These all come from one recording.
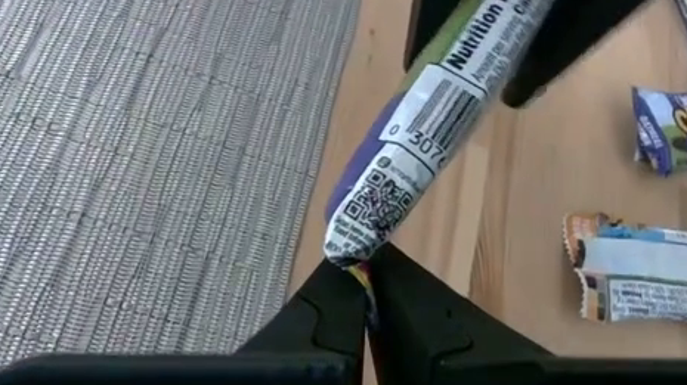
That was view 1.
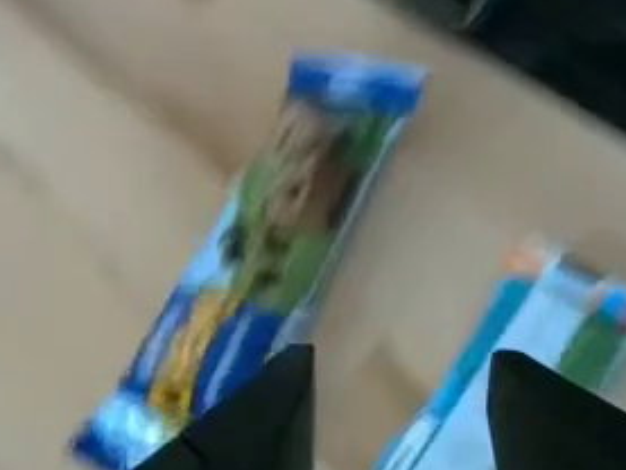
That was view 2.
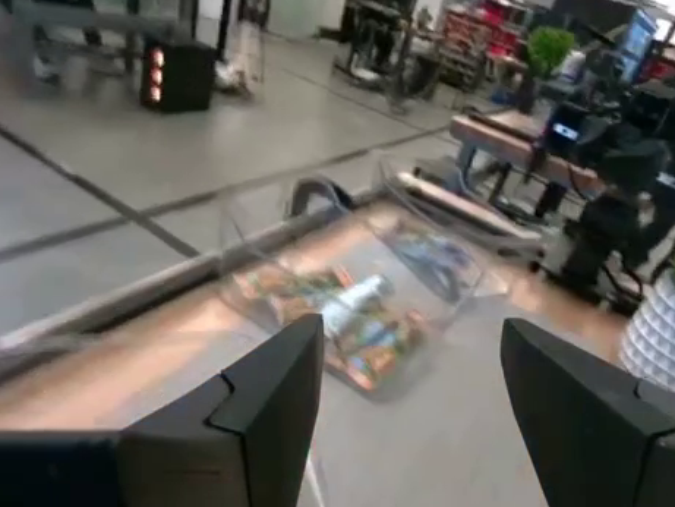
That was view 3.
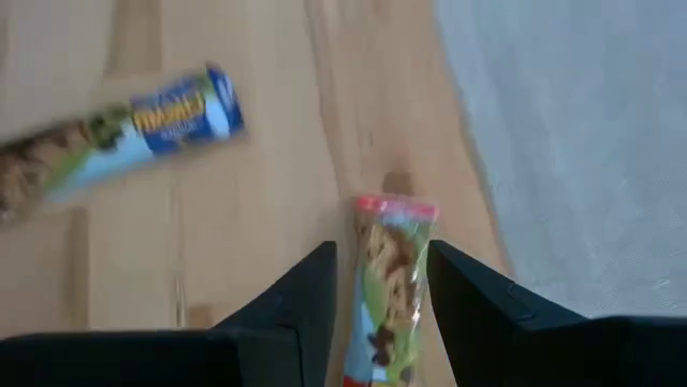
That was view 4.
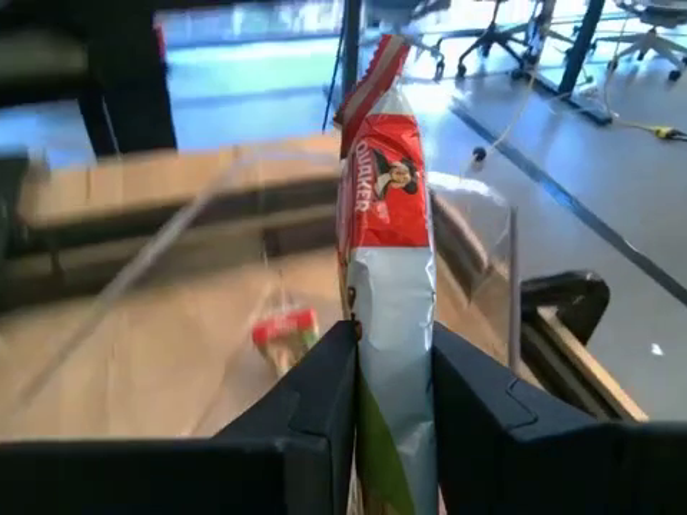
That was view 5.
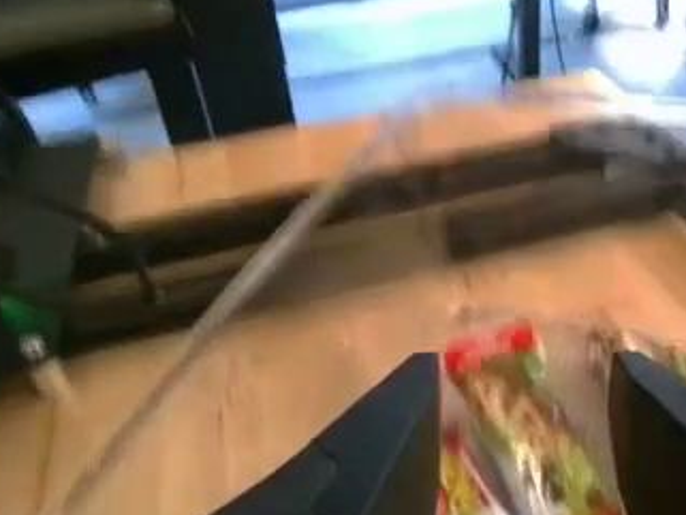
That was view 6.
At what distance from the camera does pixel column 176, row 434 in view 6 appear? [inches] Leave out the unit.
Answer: 11.2
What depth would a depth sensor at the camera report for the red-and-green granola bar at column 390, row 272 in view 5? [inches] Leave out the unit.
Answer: 3.9
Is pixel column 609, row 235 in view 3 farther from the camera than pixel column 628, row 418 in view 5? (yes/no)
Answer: yes
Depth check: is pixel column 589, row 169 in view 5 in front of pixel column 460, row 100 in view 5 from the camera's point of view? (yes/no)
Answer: yes
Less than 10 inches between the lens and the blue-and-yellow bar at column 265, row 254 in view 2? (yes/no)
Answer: yes
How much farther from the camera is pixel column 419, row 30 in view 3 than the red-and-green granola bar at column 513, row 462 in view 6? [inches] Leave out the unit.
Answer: 184.5
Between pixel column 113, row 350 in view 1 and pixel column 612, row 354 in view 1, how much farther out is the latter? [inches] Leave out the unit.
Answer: 2.2
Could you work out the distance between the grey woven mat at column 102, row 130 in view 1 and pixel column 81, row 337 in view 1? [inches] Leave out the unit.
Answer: 2.3
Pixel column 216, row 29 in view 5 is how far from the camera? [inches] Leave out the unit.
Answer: 122.8
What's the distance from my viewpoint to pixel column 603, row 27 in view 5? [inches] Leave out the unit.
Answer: 123.8
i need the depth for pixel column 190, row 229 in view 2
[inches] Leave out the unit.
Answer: 8.4
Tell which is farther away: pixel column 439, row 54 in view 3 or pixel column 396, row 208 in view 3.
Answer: pixel column 439, row 54 in view 3
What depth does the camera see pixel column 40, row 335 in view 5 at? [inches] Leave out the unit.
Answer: 11.2
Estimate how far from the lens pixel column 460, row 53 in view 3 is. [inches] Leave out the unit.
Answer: 188.5
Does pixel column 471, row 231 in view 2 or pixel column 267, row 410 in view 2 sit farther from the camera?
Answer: pixel column 471, row 231 in view 2
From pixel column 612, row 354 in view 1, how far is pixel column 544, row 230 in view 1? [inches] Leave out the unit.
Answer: 2.0
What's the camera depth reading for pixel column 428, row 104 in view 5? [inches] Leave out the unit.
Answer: 106.1
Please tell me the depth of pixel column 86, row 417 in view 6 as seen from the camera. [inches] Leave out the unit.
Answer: 11.8
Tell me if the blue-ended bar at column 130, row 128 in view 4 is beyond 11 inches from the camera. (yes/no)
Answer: no
